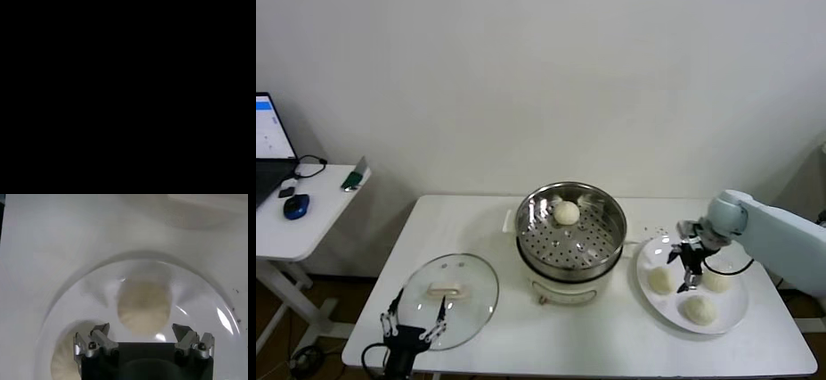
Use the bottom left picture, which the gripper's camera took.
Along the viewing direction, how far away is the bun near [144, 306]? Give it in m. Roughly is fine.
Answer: Approximately 0.27 m.
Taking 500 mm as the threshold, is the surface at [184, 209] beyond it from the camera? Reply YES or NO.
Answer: NO
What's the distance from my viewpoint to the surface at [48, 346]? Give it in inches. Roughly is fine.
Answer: I'd say 10 in.
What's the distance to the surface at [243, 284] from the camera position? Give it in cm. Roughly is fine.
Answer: 27 cm or so.
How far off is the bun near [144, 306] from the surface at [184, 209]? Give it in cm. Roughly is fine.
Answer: They're about 18 cm apart.
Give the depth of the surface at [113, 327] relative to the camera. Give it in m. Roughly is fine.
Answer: It's 0.27 m away.
